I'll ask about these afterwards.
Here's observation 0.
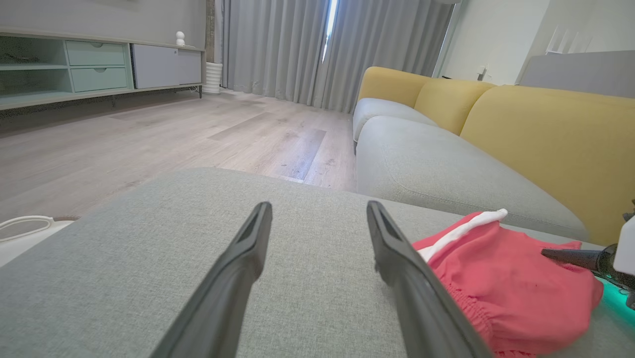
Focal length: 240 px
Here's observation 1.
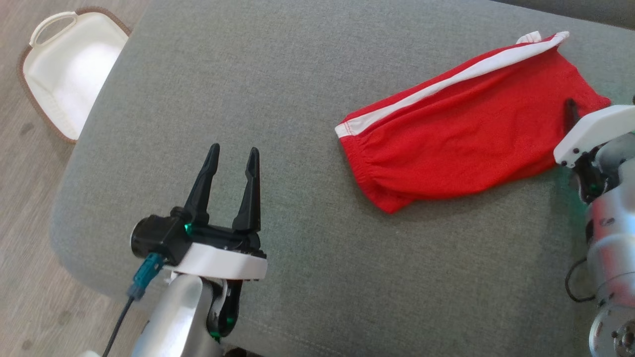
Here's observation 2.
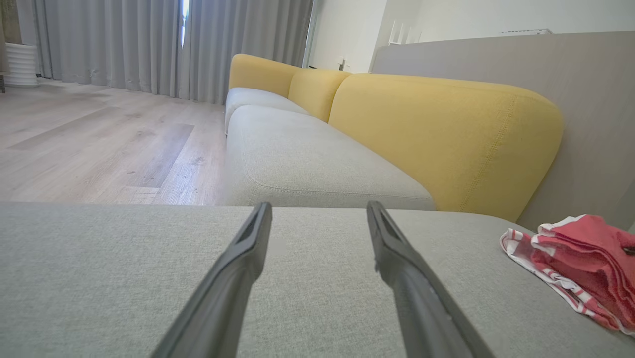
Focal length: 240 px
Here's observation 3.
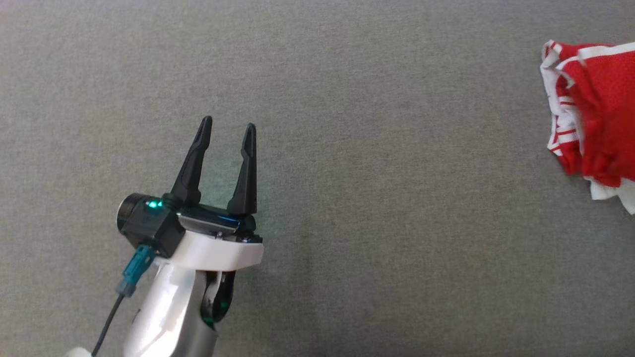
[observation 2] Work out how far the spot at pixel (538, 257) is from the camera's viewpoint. The camera sees the spot at pixel (538, 257) at a depth of 0.328 meters.
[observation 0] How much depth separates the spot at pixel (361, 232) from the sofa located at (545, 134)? The depth gap between the spot at pixel (361, 232) and the farther sofa located at (545, 134) is 0.549 meters.
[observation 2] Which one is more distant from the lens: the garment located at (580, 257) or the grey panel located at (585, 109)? In terms of distance to the camera, between the garment located at (580, 257) and the grey panel located at (585, 109) the larger belongs to the grey panel.
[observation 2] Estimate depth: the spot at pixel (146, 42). The estimated depth of the spot at pixel (146, 42) from the camera is 2.747 meters.
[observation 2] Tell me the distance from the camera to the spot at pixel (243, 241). The distance between the camera and the spot at pixel (243, 241) comes out to 0.084 meters.
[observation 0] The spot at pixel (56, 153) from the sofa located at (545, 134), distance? Measured in 3D, the distance from the spot at pixel (56, 153) to the sofa located at (545, 134) is 2.114 meters.
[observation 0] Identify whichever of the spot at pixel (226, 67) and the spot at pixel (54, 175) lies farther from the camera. Of the spot at pixel (226, 67) and the spot at pixel (54, 175), the one farther from the camera is the spot at pixel (226, 67).
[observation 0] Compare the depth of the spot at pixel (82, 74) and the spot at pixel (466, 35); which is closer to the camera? Between the spot at pixel (82, 74) and the spot at pixel (466, 35), the one that comes first in depth is the spot at pixel (82, 74).
